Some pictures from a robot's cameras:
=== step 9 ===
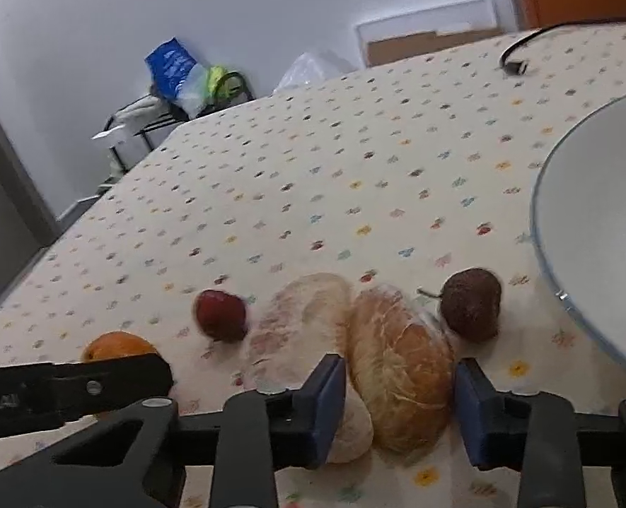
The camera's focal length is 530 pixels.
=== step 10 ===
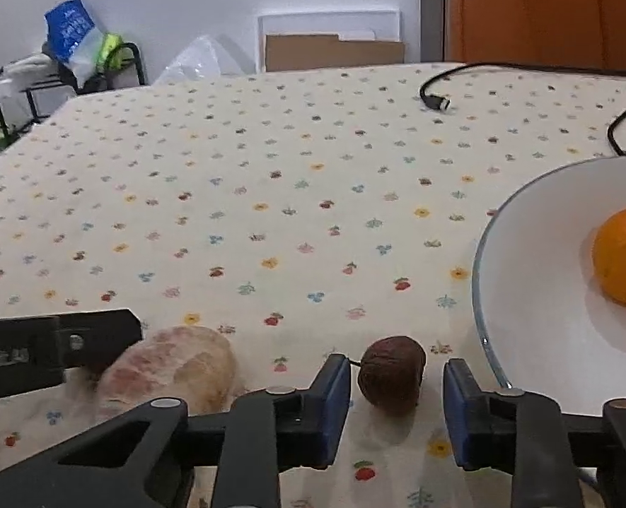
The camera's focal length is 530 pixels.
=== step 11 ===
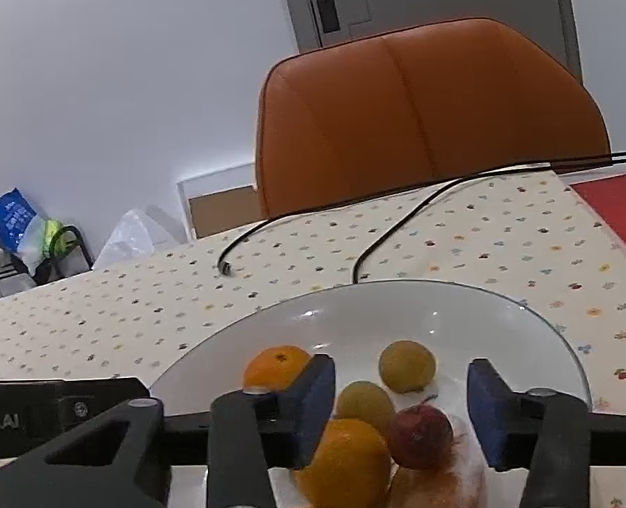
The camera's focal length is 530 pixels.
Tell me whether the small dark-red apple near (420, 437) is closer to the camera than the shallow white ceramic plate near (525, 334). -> yes
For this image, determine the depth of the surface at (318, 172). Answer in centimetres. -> 59.3 centimetres
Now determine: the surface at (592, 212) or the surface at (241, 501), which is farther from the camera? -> the surface at (592, 212)
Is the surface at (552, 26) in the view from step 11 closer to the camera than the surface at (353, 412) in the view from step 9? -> no
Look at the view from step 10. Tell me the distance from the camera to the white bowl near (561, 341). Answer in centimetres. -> 17.6 centimetres
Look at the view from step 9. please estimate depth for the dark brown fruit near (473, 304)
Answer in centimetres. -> 17.3 centimetres
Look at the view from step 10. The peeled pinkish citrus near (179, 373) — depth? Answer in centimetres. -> 17.7 centimetres
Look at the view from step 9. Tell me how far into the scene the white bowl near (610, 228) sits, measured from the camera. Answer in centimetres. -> 17.3 centimetres
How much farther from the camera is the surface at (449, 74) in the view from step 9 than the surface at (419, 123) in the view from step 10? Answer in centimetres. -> 5.3 centimetres
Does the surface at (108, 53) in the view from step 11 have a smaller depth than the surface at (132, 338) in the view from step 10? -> no
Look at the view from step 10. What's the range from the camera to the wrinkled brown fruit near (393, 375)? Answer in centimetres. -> 16.6 centimetres
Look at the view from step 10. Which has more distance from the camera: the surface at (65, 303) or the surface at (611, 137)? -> the surface at (611, 137)
